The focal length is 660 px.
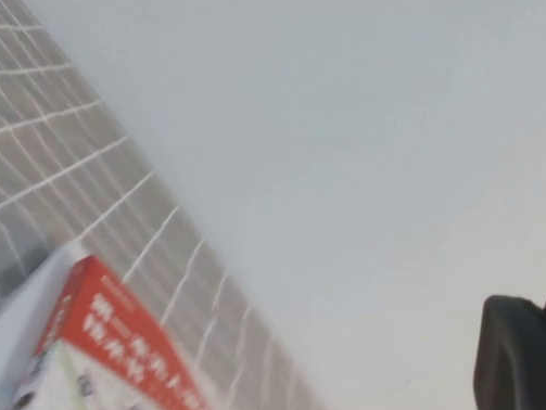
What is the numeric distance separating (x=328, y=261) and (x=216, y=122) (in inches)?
8.44

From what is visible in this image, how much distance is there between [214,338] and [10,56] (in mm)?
325

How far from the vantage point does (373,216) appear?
30.21 inches

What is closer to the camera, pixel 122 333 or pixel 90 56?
pixel 122 333

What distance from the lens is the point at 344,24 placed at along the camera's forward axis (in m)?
0.703

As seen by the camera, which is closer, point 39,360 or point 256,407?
point 39,360

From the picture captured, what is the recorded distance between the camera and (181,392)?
420mm

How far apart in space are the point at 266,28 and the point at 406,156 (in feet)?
0.689

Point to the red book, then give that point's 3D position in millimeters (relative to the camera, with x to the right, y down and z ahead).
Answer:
[104, 366], at (-91, 88, 361)

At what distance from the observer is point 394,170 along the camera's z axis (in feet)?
2.442

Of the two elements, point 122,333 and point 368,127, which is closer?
point 122,333

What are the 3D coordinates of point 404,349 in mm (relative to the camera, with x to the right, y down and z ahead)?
(164, 181, 818)

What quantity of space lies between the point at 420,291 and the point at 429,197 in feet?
0.393

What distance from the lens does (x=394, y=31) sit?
2.284 ft

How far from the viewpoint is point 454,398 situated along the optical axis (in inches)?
32.70

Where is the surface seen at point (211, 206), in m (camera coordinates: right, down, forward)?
(-0.075, 0.002, 0.793)

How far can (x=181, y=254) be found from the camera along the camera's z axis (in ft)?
2.289

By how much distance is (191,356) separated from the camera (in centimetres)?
56.2
